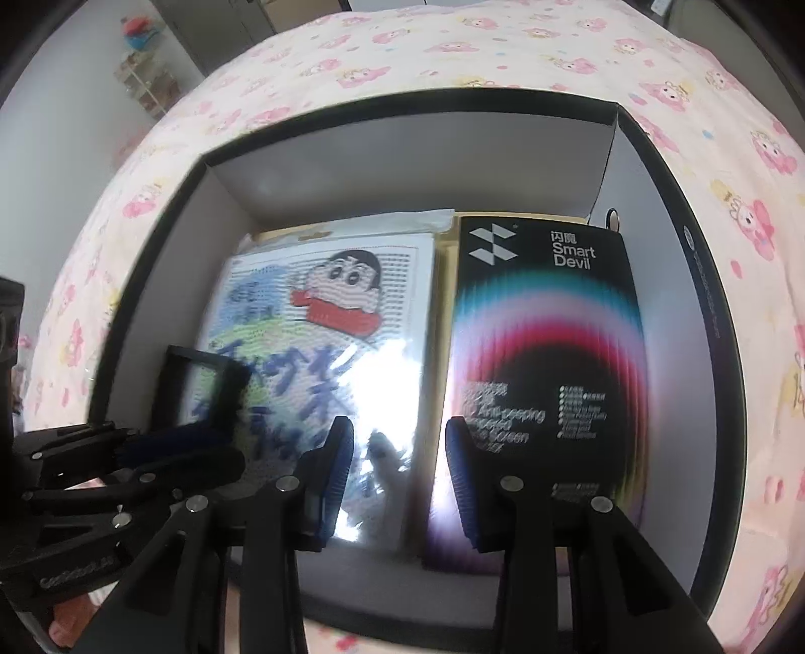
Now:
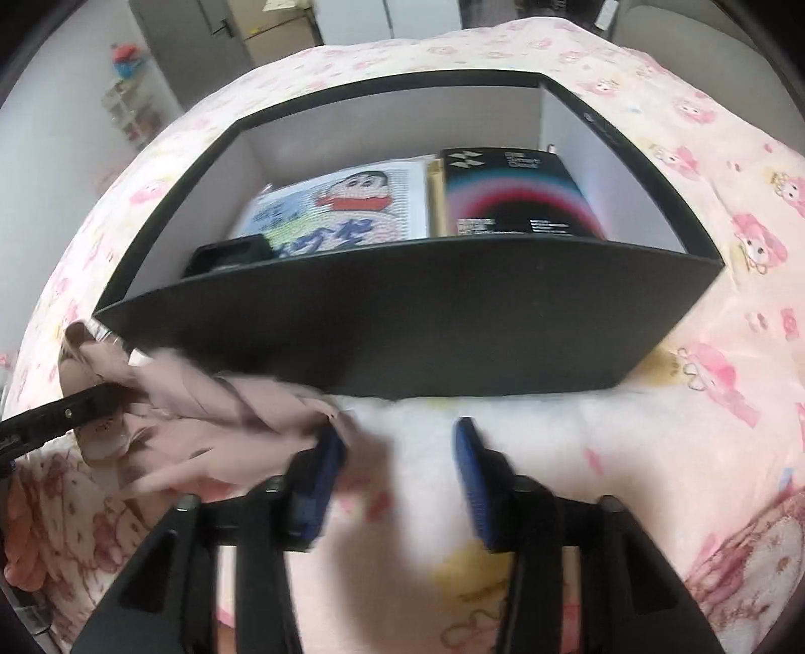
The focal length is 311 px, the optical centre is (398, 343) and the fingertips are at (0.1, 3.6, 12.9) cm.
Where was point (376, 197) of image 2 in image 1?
[362, 310]
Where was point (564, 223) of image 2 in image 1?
[603, 393]
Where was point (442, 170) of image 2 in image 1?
[458, 254]
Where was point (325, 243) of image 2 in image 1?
[297, 378]
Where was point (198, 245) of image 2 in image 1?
[169, 341]
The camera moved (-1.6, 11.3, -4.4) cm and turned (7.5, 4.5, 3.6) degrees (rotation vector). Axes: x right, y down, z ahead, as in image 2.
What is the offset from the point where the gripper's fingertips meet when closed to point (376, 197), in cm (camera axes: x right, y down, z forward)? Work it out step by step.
Same point in image 1: (362, 310)
Lens distortion: too large to triangulate
Depth by eye ≈ 21.2 cm
Right of the camera ≈ -1.6 cm
Down from the camera ≈ -10.8 cm
Offset = (right, down, depth) − fingertips = (-1.6, -10.8, 21.2) − (0.1, 3.6, 12.9) = (-1.7, -14.4, 8.3) cm
If I closed now, would that point be between the fingertips? no
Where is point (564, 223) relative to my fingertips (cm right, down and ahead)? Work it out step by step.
Same point in image 1: (603, 393)
Lens distortion: too large to triangulate
Depth by eye ≈ 17.0 cm
Right of the camera ≈ 10.8 cm
Down from the camera ≈ -7.8 cm
Offset = (right, down, depth) − fingertips = (10.8, -7.8, 17.0) − (0.1, 3.6, 12.9) = (10.7, -11.4, 4.1) cm
If I closed now, would that point be between the fingertips? no
